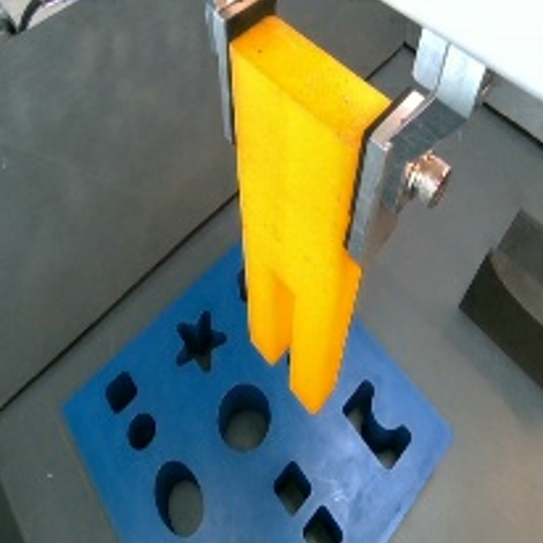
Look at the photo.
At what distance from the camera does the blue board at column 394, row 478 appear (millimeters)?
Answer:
312mm
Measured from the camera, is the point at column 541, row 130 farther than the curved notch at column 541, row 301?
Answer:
Yes
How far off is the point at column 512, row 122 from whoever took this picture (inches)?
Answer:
21.4in
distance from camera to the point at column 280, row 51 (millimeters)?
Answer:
131mm
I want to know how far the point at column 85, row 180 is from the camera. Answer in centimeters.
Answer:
41.0cm
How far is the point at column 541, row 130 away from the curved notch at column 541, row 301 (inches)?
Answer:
7.6in
